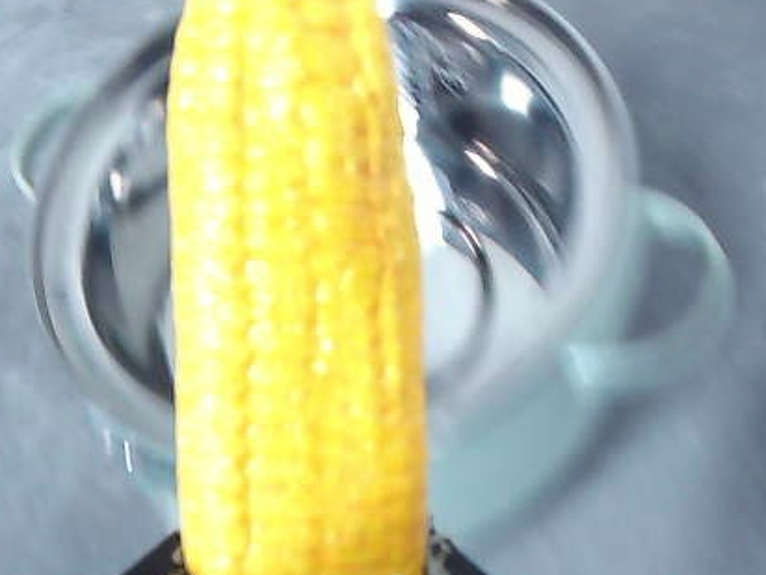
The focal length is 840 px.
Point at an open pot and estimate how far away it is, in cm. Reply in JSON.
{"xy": [525, 265], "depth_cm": 40.8}
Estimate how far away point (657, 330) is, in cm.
41.4
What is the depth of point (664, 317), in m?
0.416
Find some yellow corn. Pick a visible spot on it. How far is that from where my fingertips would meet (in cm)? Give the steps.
Where the fingertips would meet: pixel (315, 553), depth ≈ 13.4 cm
Yellow corn: pixel (298, 360), depth ≈ 10.5 cm
Forward = object depth − fingertip depth = 10.5 − 13.4 = -2.9 cm
Right of the fingertips ≈ -0.2 cm
Down from the fingertips ≈ -3.0 cm
Straight-line distance = √(forward² + right² + down²) = √((-2.9)² + (-0.2)² + (-3.0)²) = 4.2 cm
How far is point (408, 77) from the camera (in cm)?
38.3
